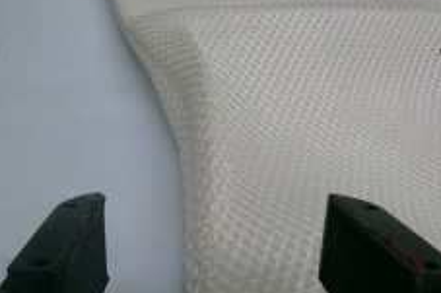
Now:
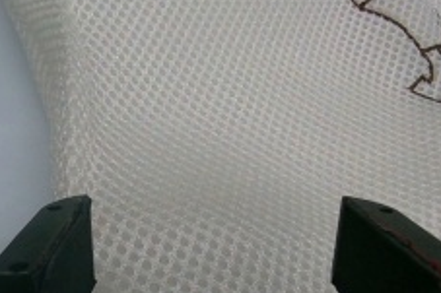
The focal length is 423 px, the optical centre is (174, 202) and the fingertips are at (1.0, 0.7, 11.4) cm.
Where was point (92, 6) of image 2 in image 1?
[215, 48]
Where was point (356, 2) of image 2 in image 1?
out of view
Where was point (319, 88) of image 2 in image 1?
[419, 126]
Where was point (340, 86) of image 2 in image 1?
[439, 125]
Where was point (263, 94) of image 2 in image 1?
[367, 128]
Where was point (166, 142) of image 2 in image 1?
[285, 160]
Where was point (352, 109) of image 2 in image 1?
out of view
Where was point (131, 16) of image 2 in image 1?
[248, 56]
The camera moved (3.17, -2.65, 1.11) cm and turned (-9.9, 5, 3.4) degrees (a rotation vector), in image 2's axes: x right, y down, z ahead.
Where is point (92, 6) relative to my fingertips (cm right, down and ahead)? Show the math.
Same point in image 1: (215, 48)
Lens distortion: small
Without the rotation = (215, 48) rotated by (9.9, -5, -3.4) degrees = (168, -42)
Shift in x = 168 - 92 = 76 px
Pixels from centre = 168 - 174 = -6 px
Depth = (focal length × move right - pixels from centre × move ahead) / shift = (423 × 3.17 - (-6) × 1.11) / 76 = (1340.91 - (-6.66)) / 76 = 1347.57 / 76 = 17.7 cm
Right of the camera = (x - centre x) × depth / focal length = (92 - 174) × 17.7 / 423 = -3.4 cm
Down from the camera = (y - centre y) × depth / focal length = (6 - 202) × 17.7 / 423 = -8.2 cm
Offset = (right, down, depth) - fingertips = (-3.4, -8.2, 17.7) - (1.0, 0.7, 11.4) = (-4.4, -8.9, 6.3) cm
Would closing now pinch that exact spot? no
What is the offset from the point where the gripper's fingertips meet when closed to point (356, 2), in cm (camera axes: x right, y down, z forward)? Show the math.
Same point in image 1: out of view, so can't triangulate
Depth by eye ≈ 20.5 cm
Right of the camera = (x - centre x) × depth / focal length = (356 - 174) × 20.5 / 423 = 8.8 cm
Down from the camera = (y - centre y) × depth / focal length = (2 - 202) × 20.5 / 423 = -9.7 cm
Offset = (right, down, depth) - fingertips = (8.8, -9.7, 20.5) - (1.0, 0.7, 11.4) = (7.8, -10.4, 9.1) cm
Would closing now pinch that exact spot? no
